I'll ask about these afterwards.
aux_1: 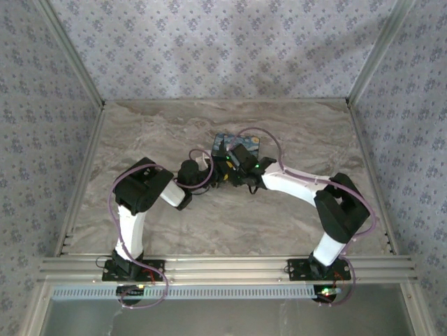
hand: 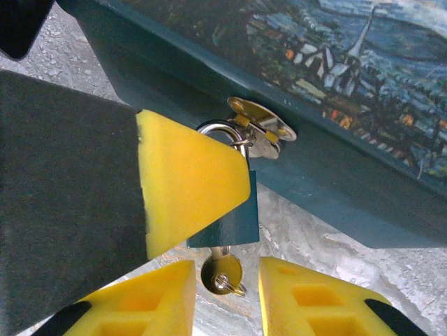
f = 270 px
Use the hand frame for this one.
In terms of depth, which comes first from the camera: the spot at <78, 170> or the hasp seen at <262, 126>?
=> the spot at <78, 170>
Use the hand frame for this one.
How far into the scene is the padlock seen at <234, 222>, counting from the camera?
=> 0.089 m
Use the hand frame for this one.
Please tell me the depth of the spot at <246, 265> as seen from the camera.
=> 0.160 m
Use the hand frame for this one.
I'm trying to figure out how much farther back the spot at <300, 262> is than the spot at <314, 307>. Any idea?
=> 0.099 m
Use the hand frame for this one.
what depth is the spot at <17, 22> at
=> 0.077 m
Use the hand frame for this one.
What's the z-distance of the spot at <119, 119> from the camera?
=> 0.066 m
